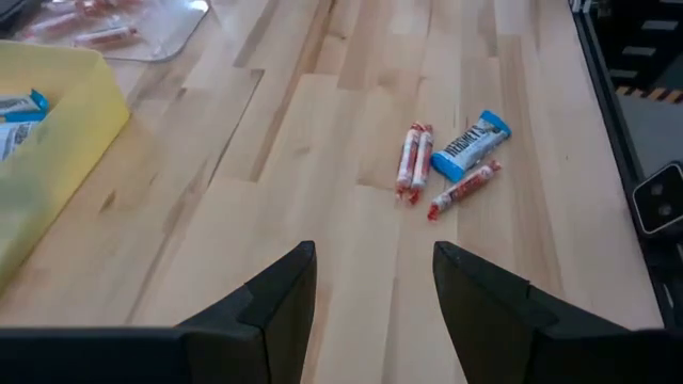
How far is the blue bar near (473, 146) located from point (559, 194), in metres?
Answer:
0.083 m
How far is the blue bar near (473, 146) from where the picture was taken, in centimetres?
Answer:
31.0 cm
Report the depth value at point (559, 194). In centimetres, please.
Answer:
29.5 cm
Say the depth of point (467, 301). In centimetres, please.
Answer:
8.2 cm
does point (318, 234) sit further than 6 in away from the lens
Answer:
Yes
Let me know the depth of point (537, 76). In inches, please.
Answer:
14.9 in
